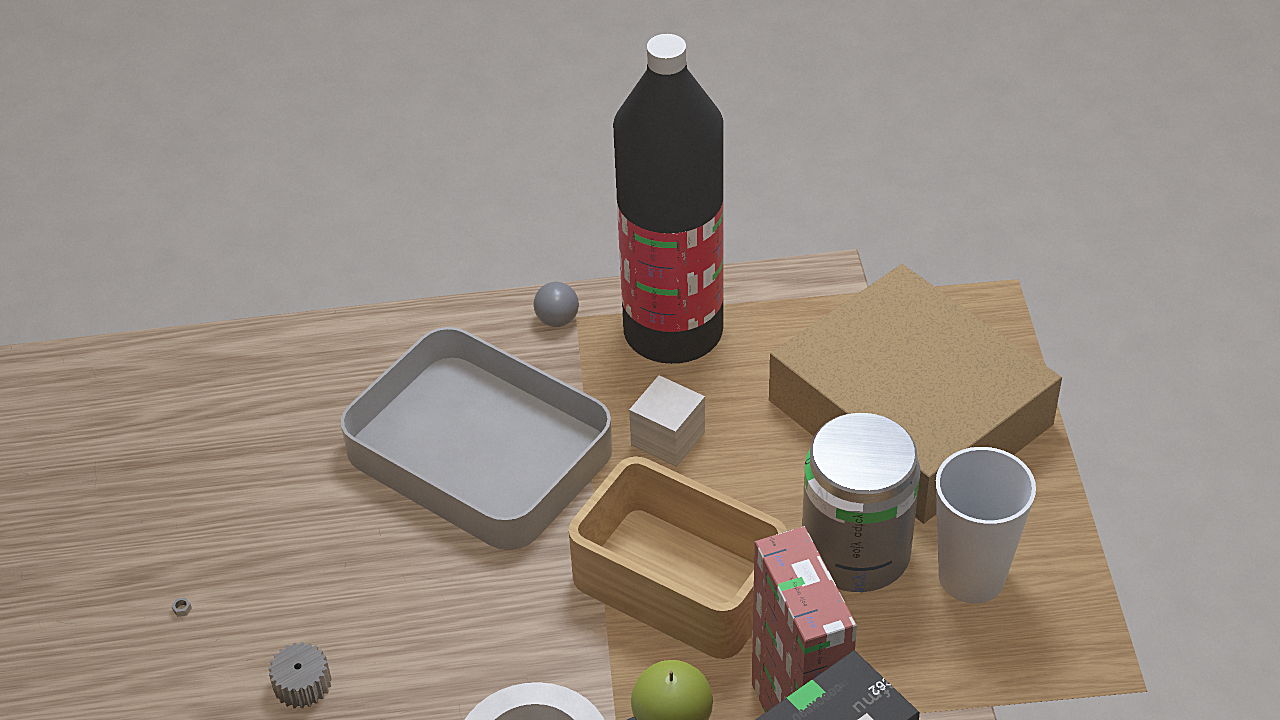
Input: How far is the cup seen at (977, 542) from the point at (739, 606)?
Options: 0.26 metres | 0.18 metres
Output: 0.18 metres
Input: How far is the nut seen at (179, 603) from the gear seen at (300, 675)?
Options: 0.26 metres | 0.14 metres
Output: 0.14 metres
Input: How far is the point at (1159, 399) from the ball seen at (556, 304)?
Options: 0.79 metres | 1.18 metres | 1.77 metres
Output: 1.18 metres
